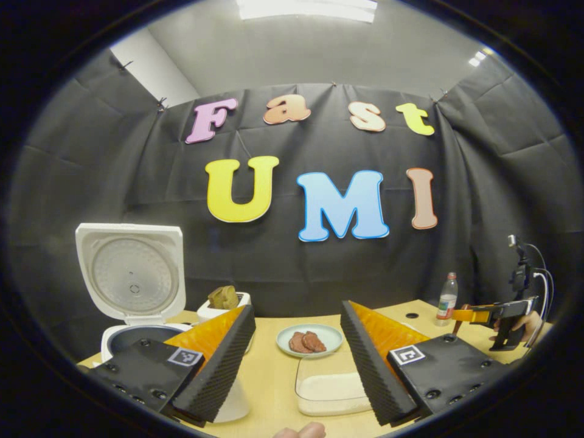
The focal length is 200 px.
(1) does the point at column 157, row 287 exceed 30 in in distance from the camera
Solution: nope
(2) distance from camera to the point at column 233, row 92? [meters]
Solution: From the lens, the point at column 233, row 92 is about 0.952 m away.
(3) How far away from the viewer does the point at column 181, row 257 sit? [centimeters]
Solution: The z-distance from the camera to the point at column 181, row 257 is 38.1 cm.
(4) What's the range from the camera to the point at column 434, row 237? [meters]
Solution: Looking through the camera, the point at column 434, row 237 is about 0.750 m away.
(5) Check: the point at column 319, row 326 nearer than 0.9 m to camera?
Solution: yep
